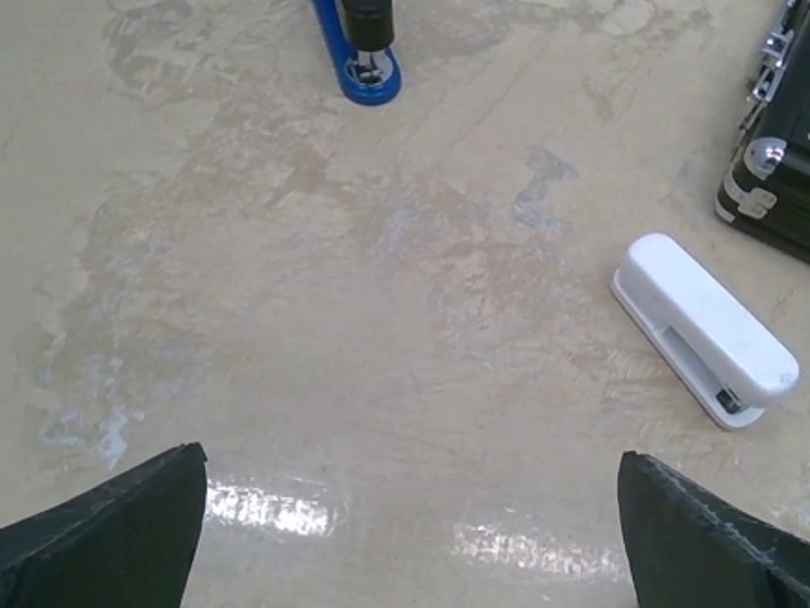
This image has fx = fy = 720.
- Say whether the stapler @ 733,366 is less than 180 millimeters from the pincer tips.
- No
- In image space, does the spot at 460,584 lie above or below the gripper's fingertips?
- Below
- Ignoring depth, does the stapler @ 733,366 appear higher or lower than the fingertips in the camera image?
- Higher
